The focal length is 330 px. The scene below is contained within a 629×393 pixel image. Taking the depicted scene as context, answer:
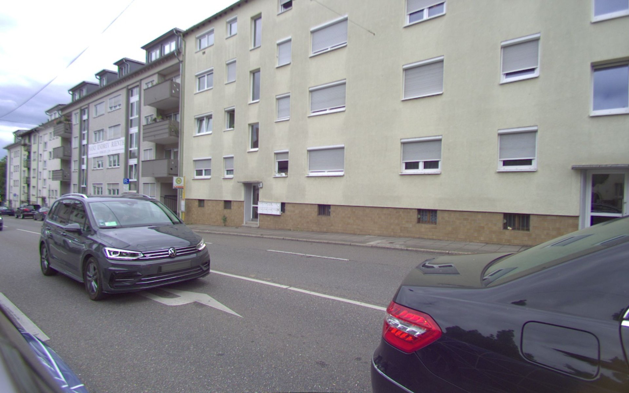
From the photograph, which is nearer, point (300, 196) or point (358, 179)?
point (358, 179)

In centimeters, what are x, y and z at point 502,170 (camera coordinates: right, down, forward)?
(640, -81, 1087)

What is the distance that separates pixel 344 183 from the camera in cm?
1479

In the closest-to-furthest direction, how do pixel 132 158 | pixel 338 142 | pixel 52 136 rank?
pixel 338 142 → pixel 132 158 → pixel 52 136

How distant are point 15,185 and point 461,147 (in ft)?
253

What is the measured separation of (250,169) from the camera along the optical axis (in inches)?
744

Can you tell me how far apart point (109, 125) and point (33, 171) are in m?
31.2

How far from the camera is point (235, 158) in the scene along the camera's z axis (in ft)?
64.9

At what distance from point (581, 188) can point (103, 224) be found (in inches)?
479

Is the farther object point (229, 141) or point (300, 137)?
point (229, 141)

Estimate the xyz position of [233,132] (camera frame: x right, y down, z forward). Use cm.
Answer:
(-468, -376, 1999)

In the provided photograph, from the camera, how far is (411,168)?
43.8 feet

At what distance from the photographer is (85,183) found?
3722cm

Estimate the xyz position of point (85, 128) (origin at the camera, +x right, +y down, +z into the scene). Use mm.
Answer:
(-26193, -7622, 38100)

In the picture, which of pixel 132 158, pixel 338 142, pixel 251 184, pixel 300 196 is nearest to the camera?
pixel 338 142

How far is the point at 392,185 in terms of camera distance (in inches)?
526

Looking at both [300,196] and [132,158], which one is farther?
[132,158]

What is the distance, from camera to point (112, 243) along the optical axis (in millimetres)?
4934

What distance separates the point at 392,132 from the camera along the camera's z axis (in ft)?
43.9

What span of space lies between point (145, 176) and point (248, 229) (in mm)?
11735

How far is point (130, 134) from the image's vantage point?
29.7 m

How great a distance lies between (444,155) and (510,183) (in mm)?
2331

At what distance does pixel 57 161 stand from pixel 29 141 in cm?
1747
